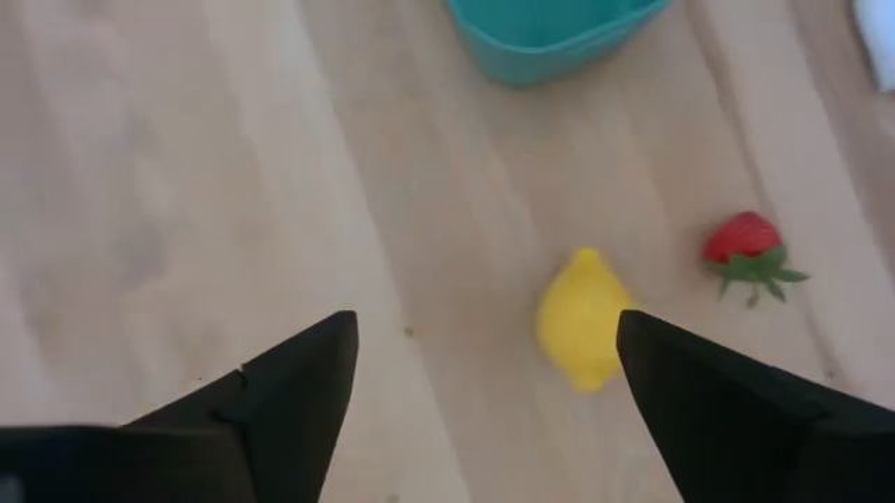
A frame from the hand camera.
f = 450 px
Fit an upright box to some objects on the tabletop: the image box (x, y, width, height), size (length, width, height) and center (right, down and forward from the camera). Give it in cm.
red strawberry: [702, 211, 106, 96], [4.1, 3.2, 2.6], [13.6, 0.6, 20.8] cm

